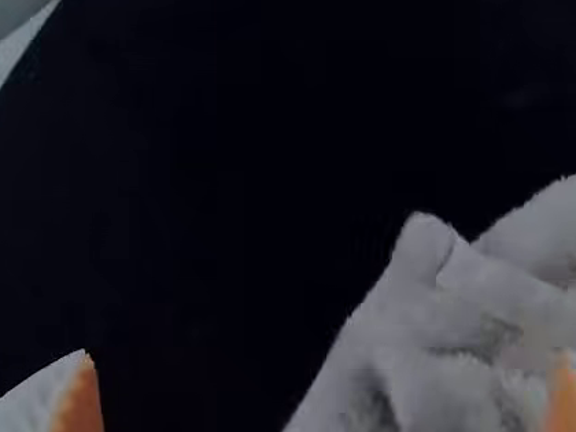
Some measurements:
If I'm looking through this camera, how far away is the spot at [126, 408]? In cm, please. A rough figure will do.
~27 centimetres

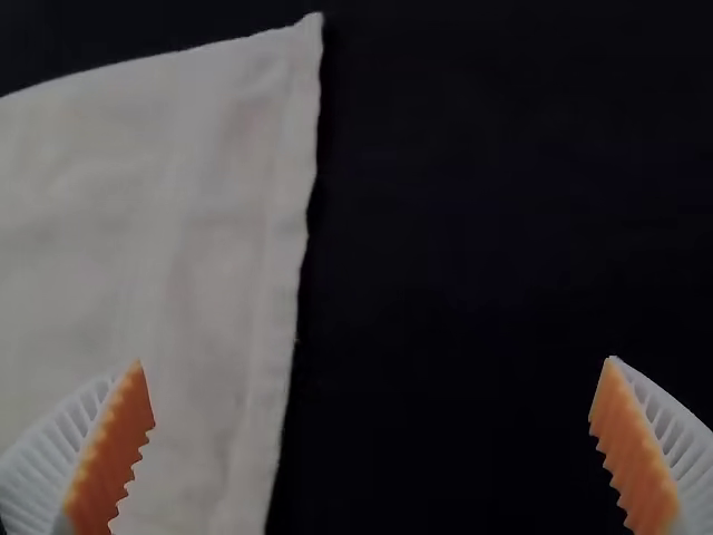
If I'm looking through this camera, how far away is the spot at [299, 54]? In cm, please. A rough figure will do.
~30 centimetres

